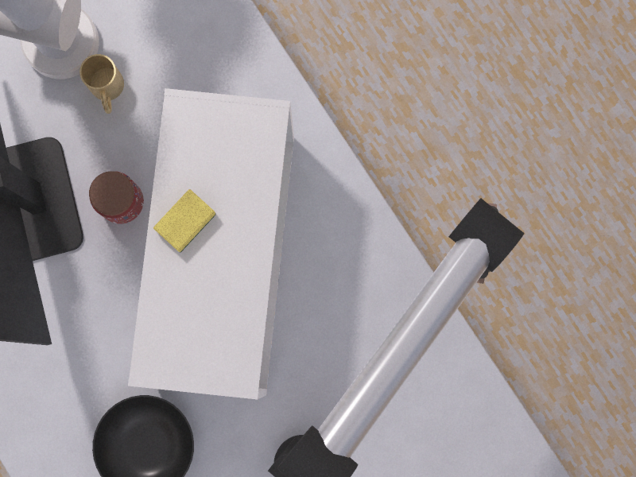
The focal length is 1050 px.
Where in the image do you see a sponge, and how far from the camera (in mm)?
[184,220], 1658 mm

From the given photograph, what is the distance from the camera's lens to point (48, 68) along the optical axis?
77.23 inches

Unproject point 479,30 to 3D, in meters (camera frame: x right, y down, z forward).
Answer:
(0.429, -0.551, 2.790)

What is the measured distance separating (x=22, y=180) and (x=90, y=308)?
27.2 centimetres

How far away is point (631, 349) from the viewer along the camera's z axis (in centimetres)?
268.5

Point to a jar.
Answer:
(116, 197)

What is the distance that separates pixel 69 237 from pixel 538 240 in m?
1.29

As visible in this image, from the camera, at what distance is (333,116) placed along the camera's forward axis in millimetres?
2762

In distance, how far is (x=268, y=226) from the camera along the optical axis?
1.69 metres

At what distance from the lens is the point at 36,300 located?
181.6cm

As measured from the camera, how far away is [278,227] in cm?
194.7

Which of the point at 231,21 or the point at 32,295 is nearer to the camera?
the point at 32,295

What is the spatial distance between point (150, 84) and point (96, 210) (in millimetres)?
277

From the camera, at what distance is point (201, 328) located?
65.54 inches

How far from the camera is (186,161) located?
1698 millimetres

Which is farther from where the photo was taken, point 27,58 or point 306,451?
point 27,58

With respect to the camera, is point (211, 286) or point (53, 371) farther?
point (53, 371)

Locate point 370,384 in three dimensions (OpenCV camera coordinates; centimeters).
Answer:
(7.4, 20.3, 146.4)

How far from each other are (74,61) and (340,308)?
0.68 m
